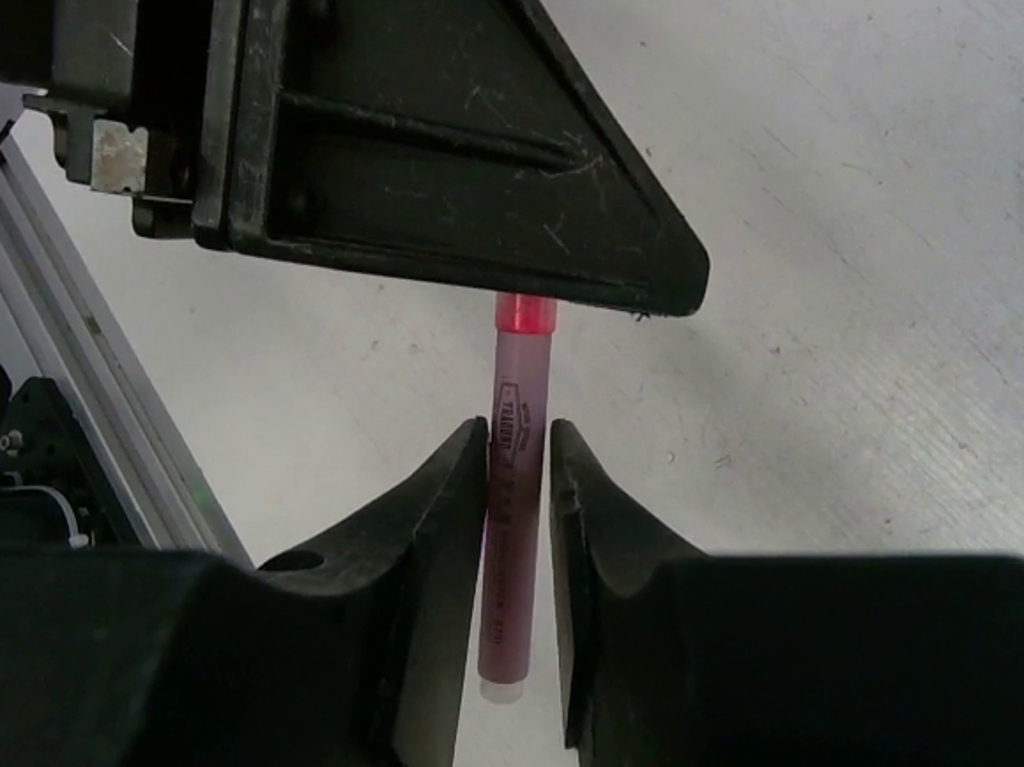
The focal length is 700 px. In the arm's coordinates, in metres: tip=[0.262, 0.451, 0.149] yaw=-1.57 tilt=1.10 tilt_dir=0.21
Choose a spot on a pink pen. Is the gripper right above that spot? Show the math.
Pink pen: pixel (524, 318)
Spot straight below the gripper: (517, 437)
Error right in the picture ≈ 0.007 m
Error up in the picture ≈ 0.023 m
Picture right, in the arm's axes = (cos(yaw), sin(yaw)) = (cos(-1.57), sin(-1.57)) = (0.001, -1.000)
Picture up, in the arm's axes = (-sin(yaw), cos(yaw)) = (1.000, 0.001)
Move = error right × picture right + error up × picture up = 0.007 × (0.001, -1.000) + 0.023 × (1.000, 0.001) = (0.023, -0.007) m
New position = tip + move = (0.262, 0.451) + (0.023, -0.007) = (0.285, 0.444) m
Distance to move = √(0.023² + (-0.007)²) = 0.024 m
Lined up (within 0.02 m)? 0.024 ≥ 0.02, so no
